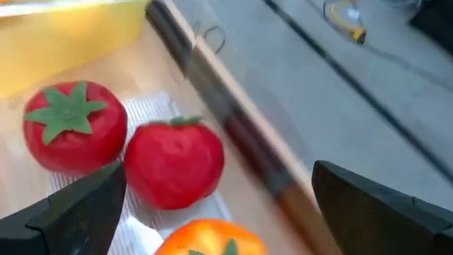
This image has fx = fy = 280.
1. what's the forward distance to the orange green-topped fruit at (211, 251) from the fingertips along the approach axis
about 1.9cm
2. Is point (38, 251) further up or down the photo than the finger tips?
down
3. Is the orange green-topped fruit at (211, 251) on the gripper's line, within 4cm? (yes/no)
no
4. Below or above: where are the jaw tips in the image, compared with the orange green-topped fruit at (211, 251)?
above
